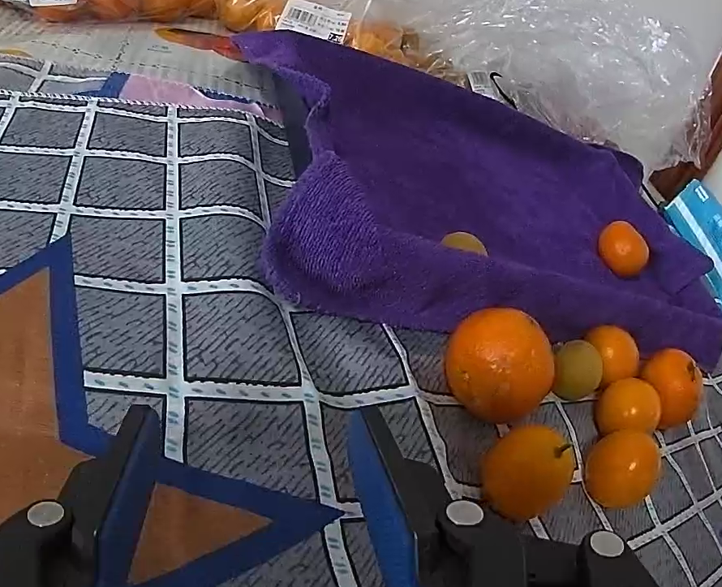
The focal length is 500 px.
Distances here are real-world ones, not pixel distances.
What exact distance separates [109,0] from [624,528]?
1.426 feet

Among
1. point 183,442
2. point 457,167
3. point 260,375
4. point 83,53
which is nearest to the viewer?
point 183,442

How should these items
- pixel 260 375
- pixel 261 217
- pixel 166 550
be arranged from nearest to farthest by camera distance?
pixel 166 550 → pixel 260 375 → pixel 261 217

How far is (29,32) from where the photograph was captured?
0.24 meters

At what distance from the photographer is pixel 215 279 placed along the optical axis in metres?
0.16

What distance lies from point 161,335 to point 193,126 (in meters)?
0.13

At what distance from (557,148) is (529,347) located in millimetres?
302

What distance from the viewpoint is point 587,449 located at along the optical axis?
199 mm

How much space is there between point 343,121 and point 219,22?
0.18 m

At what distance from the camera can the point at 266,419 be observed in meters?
0.14

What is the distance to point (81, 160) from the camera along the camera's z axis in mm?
181

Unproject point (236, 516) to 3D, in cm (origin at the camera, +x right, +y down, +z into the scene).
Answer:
(-3.0, 5.8, 11.6)

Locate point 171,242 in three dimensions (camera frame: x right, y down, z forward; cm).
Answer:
(-6.8, -1.9, 17.0)

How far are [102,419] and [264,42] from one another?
242 mm

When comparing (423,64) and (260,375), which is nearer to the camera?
(260,375)

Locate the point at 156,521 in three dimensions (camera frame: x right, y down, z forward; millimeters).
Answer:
(-47, 57, 106)

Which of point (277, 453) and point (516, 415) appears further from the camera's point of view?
point (516, 415)

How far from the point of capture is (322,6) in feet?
1.17

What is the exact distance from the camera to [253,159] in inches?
8.77

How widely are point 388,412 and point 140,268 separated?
97mm

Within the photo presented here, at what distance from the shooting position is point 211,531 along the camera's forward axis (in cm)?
11.0

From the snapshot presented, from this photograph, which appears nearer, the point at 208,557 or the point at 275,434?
the point at 208,557

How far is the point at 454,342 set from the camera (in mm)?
176
